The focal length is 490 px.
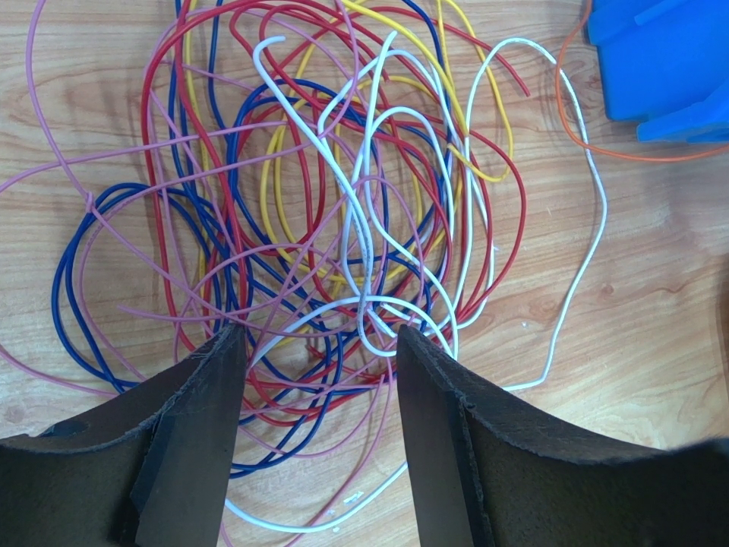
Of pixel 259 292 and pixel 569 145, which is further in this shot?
pixel 569 145

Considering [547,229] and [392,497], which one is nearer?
[392,497]

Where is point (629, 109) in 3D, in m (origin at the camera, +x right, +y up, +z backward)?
(0.137, 0.086, -0.269)

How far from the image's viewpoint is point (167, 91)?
17.0 centimetres

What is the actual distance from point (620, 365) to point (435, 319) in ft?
0.417

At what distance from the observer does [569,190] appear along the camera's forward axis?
0.876ft

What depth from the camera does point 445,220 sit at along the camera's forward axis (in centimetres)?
21.4

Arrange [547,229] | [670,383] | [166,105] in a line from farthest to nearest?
[670,383] > [547,229] > [166,105]

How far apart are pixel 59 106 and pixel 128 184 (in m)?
0.033

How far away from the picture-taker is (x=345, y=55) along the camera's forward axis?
0.206 m

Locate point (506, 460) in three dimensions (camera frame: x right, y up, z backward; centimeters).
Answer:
(1.8, -2.3, -6.3)

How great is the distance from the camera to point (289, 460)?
18.5 centimetres

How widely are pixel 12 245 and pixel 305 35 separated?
13.1 centimetres

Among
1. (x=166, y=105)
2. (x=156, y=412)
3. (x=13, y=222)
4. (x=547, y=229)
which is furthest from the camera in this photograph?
(x=547, y=229)

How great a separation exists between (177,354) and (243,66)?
0.360ft

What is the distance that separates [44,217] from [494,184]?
191mm

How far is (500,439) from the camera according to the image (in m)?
0.070

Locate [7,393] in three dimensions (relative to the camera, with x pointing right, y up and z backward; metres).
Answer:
(-0.110, -0.037, -0.142)

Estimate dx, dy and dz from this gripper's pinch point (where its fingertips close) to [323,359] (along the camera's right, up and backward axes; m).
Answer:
(-0.003, -0.013, -0.042)

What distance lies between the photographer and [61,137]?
0.501 ft

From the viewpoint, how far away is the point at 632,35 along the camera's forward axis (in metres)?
0.261

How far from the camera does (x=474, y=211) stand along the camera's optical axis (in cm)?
23.5

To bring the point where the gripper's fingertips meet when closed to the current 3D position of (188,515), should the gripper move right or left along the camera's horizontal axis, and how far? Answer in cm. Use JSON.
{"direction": "left", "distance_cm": 1.8}

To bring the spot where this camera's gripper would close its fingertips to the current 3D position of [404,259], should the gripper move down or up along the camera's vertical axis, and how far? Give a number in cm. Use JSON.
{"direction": "up", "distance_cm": 2.6}

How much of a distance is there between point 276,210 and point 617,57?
207mm

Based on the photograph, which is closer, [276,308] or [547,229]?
[276,308]

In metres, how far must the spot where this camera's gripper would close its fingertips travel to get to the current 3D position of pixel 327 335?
0.036
